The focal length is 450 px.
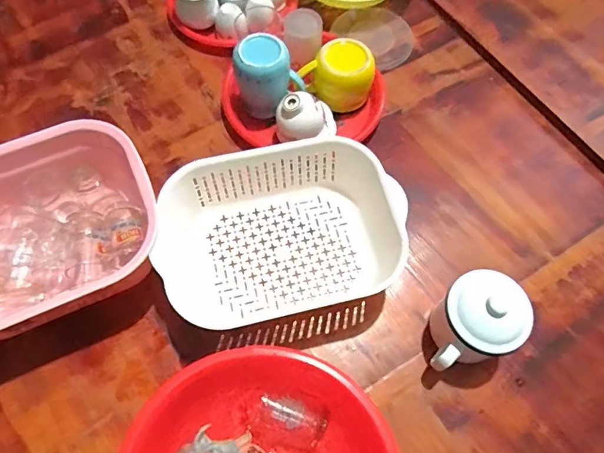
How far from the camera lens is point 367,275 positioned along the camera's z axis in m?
0.62

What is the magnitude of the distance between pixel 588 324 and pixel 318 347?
0.35 metres

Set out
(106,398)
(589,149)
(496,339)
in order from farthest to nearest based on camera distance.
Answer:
(589,149) → (106,398) → (496,339)

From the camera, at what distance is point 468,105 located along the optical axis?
0.74 metres

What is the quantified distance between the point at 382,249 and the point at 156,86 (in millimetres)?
463

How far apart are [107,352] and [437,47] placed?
71.4 centimetres

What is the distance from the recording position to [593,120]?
714 mm

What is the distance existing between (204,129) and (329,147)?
232mm

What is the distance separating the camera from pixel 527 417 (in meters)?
0.55

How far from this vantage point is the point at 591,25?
80.4 cm

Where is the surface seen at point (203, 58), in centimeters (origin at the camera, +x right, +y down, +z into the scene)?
(-16.9, -29.1, 78.4)

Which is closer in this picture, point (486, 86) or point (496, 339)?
point (496, 339)

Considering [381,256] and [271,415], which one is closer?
[271,415]

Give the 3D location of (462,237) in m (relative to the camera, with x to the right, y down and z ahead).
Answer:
(0.229, 0.016, 0.647)

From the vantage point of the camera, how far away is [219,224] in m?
0.65

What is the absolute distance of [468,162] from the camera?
0.69 meters

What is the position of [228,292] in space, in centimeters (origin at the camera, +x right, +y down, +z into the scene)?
(-9.9, 8.9, 60.9)

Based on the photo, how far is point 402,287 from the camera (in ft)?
2.01

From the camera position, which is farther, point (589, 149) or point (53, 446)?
point (589, 149)

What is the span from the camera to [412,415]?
1.816ft

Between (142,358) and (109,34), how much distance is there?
0.58 meters

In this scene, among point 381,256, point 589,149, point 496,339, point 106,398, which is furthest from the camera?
point 589,149

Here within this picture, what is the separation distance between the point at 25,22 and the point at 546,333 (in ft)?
3.21
